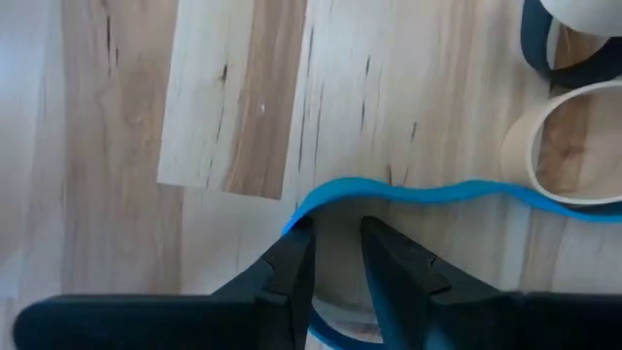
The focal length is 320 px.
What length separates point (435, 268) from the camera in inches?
2.70

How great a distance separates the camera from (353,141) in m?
0.109

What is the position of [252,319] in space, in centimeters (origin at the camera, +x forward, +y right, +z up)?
(3.5, -0.7, -1.6)

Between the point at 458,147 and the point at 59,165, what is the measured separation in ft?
0.456

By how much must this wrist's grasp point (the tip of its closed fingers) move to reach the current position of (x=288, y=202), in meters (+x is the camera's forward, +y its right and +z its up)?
(0.000, -0.019, 0.010)

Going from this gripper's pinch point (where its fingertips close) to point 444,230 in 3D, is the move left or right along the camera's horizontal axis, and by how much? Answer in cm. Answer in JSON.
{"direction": "right", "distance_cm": 3.6}

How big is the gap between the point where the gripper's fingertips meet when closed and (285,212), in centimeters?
2.1

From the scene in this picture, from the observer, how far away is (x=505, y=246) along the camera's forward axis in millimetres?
111

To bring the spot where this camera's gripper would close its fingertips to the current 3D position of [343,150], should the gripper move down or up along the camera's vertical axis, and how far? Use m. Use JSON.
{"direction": "up", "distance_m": 0.029}

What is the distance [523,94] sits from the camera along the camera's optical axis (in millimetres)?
109

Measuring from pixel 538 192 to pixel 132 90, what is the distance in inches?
5.38

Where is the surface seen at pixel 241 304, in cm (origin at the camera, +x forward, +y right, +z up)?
(3.5, -0.8, -1.4)

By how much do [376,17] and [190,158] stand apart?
8.1 cm

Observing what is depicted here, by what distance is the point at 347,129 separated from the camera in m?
0.109

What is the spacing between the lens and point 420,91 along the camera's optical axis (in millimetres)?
109

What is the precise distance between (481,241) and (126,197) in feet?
0.411

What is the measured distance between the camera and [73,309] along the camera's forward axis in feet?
0.113

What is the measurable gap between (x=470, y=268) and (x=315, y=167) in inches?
2.59

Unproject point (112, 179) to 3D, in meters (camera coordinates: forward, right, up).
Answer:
(0.109, -0.070, -0.001)

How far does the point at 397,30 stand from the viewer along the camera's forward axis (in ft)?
0.354

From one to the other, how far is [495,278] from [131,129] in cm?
13.8

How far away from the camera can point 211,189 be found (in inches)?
4.30
